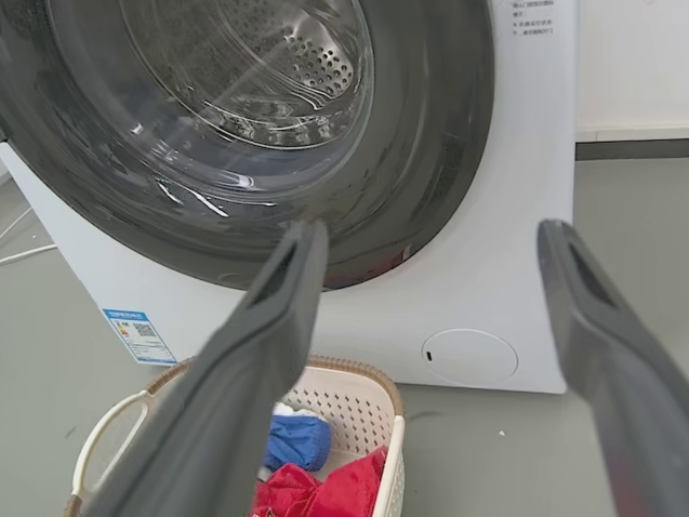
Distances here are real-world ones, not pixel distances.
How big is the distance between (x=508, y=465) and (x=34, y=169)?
60.0 centimetres

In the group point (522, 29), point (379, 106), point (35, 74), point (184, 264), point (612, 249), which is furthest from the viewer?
point (612, 249)

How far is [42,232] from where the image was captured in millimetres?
1293

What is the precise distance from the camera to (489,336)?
23.56 inches

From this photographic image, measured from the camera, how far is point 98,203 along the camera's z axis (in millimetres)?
589

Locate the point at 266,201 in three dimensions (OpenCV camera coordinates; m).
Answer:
(-0.079, -0.059, 0.558)

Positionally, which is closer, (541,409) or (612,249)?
(541,409)

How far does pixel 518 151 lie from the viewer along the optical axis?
433 mm

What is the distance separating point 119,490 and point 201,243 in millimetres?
535

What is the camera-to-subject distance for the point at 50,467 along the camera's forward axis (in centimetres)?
78.2

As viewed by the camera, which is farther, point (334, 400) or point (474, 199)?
point (334, 400)

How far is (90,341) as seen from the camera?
3.160 ft

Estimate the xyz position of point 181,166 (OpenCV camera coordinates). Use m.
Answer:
(-0.171, -0.099, 0.585)

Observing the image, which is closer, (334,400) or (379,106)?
(379,106)

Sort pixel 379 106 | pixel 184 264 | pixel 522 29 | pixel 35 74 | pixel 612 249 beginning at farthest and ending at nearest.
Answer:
pixel 612 249 > pixel 184 264 > pixel 35 74 > pixel 379 106 > pixel 522 29

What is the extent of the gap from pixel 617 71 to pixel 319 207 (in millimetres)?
711

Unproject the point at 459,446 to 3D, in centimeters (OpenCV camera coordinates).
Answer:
(13.7, 22.5, 65.3)

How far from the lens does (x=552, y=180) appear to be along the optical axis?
0.441 meters

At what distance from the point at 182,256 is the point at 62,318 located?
545 millimetres

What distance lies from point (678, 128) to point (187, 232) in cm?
89.1

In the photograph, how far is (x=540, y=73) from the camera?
38.2cm

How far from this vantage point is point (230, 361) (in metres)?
0.083

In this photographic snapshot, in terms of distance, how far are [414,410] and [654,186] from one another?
0.624 m
